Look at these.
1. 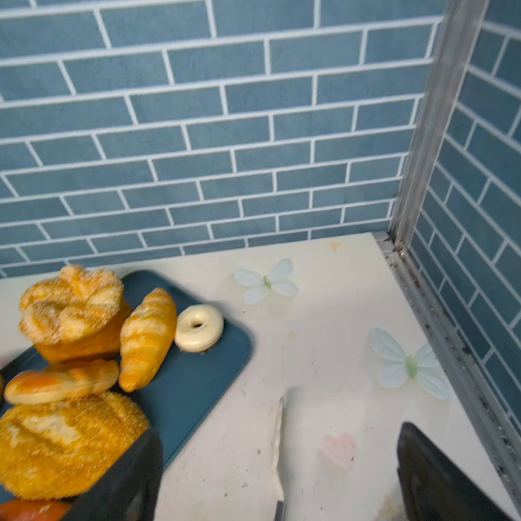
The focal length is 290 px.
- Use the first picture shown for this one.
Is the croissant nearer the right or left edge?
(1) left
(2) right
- 1
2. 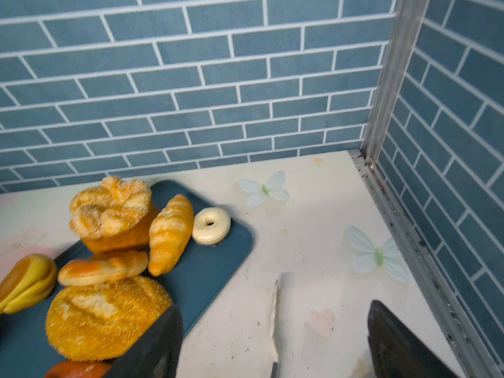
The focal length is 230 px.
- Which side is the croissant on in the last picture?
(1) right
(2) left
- 2
